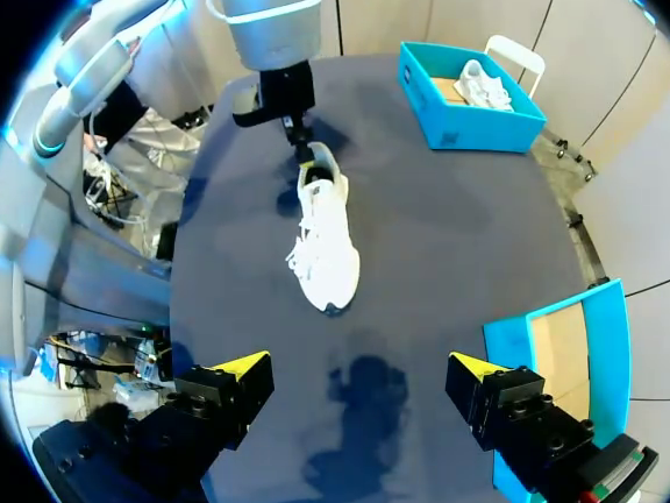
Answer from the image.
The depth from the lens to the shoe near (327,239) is 14.9 inches.
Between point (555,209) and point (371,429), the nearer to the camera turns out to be point (371,429).
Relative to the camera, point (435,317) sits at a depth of 15.4 inches.
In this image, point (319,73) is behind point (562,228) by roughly 11.4 inches.
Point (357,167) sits 20.4 inches from the camera.
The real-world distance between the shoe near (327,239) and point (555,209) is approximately 22.7 inches.
